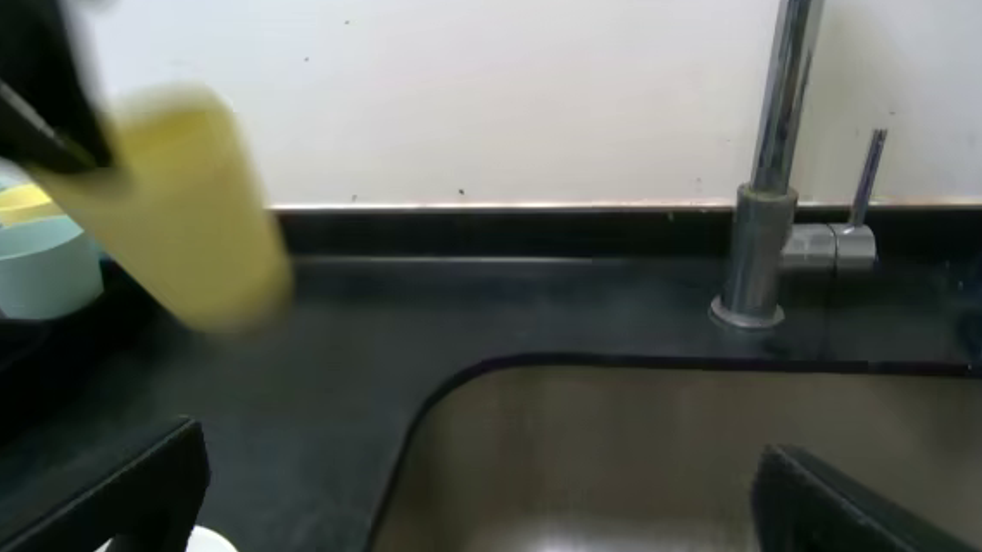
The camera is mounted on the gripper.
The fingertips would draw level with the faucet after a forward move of 10.3 in.
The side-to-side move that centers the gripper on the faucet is 7.4 in to the right.
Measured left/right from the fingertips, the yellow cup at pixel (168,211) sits 5.0 in to the left.
